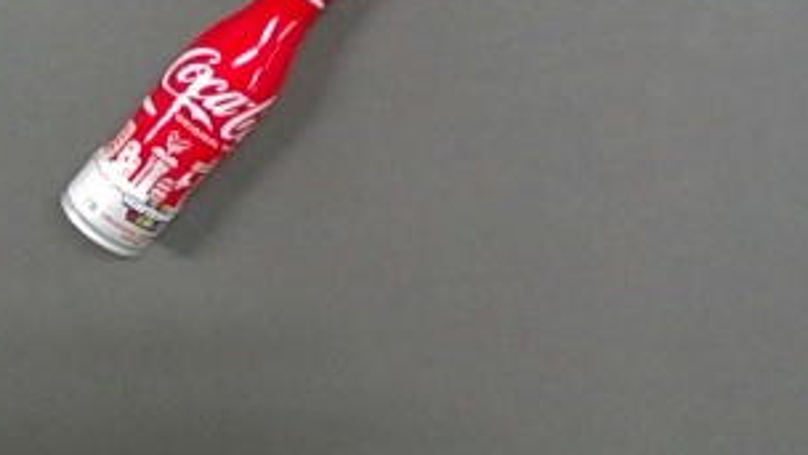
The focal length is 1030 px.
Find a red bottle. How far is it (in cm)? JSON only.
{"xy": [224, 83], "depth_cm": 53.1}
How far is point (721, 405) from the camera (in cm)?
59.1
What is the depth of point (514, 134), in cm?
57.5
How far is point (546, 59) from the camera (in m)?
0.571
